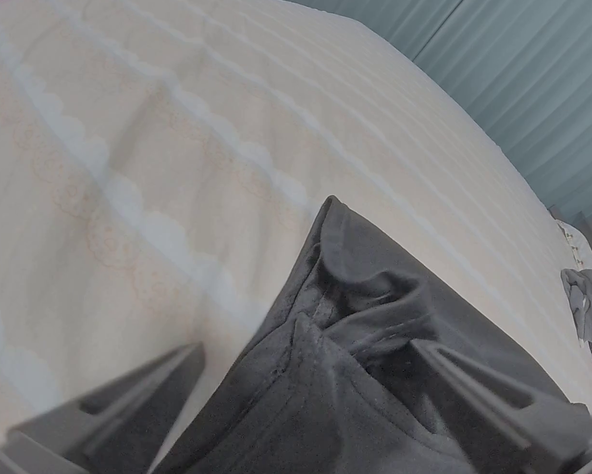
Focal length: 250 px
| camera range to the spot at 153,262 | 94 millimetres |
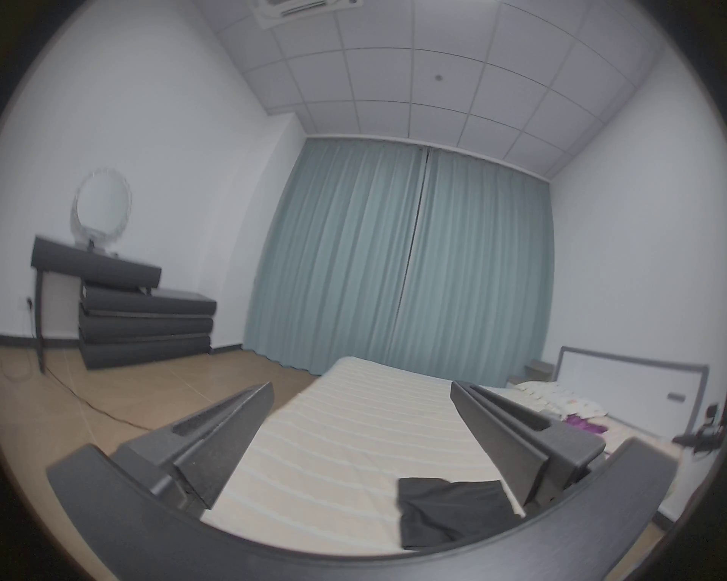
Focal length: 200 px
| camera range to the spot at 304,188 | 2182 millimetres |
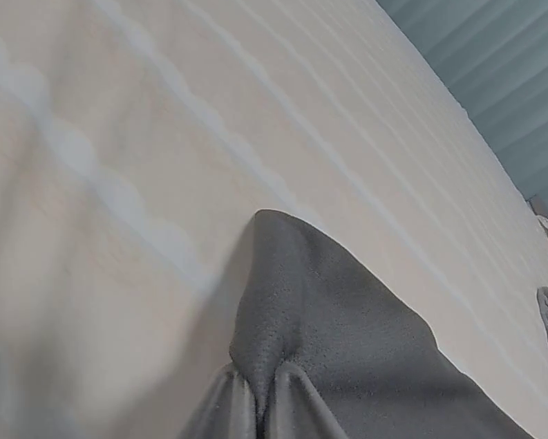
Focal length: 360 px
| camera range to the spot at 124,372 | 104 millimetres |
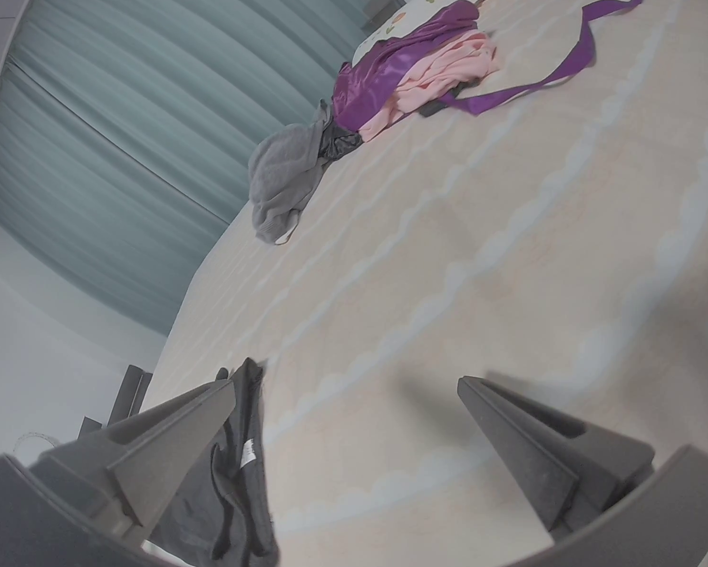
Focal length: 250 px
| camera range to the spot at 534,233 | 115 millimetres |
